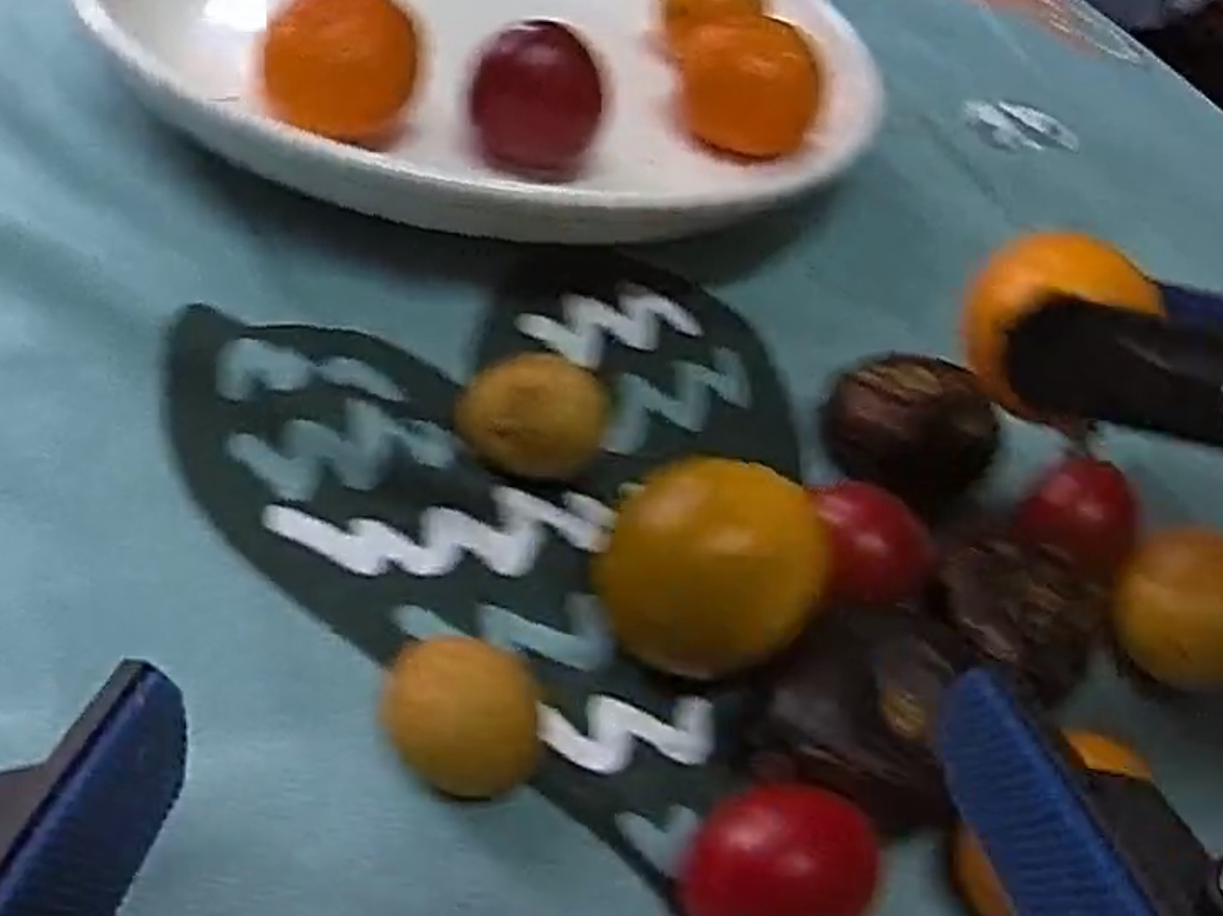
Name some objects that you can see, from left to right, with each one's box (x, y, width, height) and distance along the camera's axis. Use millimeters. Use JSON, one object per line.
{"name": "yellow-orange round fruit", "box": [380, 636, 161, 164], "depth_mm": 153}
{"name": "yellow-orange round fruit", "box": [591, 457, 238, 223], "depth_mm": 168}
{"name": "red tomato", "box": [813, 482, 124, 123], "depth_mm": 190}
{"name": "red tomato", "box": [1009, 452, 130, 126], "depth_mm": 211}

